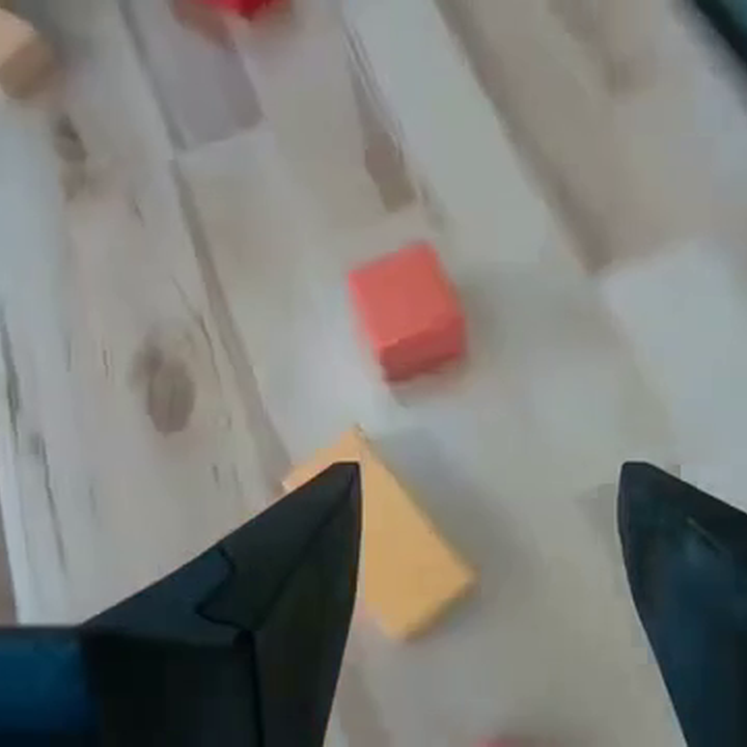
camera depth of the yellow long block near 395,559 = 19.9 centimeters
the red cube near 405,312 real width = 3.2 centimeters
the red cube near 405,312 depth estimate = 20.9 centimeters
